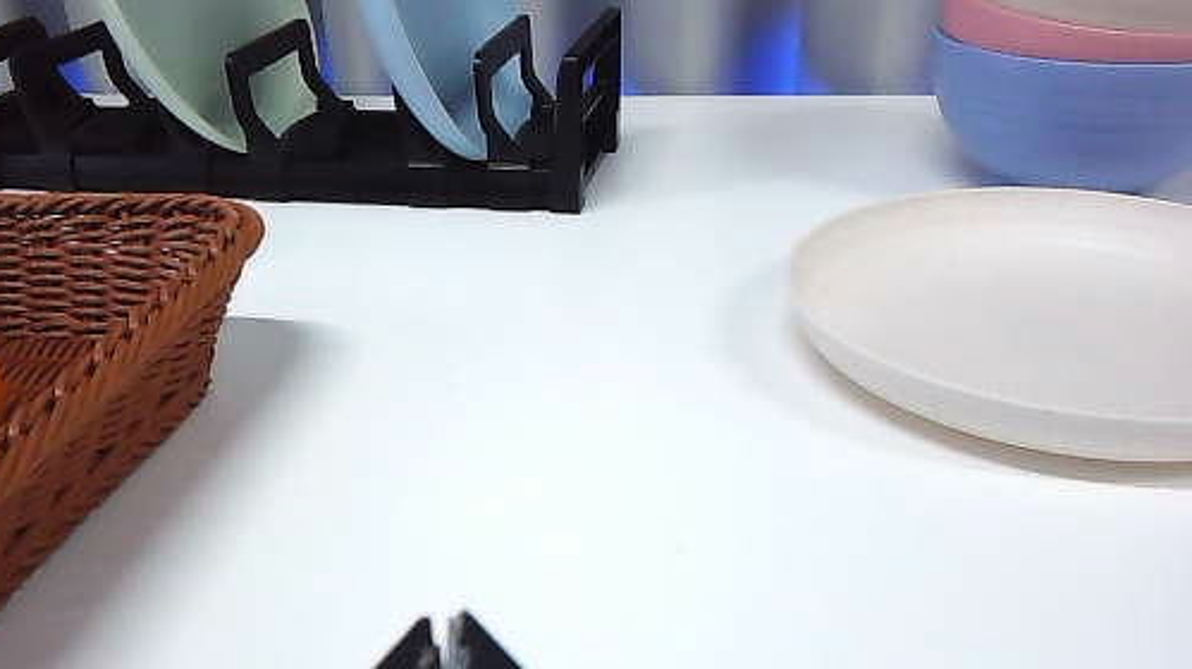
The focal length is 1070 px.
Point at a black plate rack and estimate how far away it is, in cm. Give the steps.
Pixel: (37, 134)
Edges: (271, 35), (274, 200)
Size in pixels = √((274 - 271)² + (200 - 35)²) = 165 px
True size ≈ 9.9 cm
Depth = focal length × true size / size in pixels = 1070 × 9.9 / 165 = 64.2 cm
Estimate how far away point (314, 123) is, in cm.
66.3
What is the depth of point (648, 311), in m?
0.463
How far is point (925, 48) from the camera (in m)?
0.698
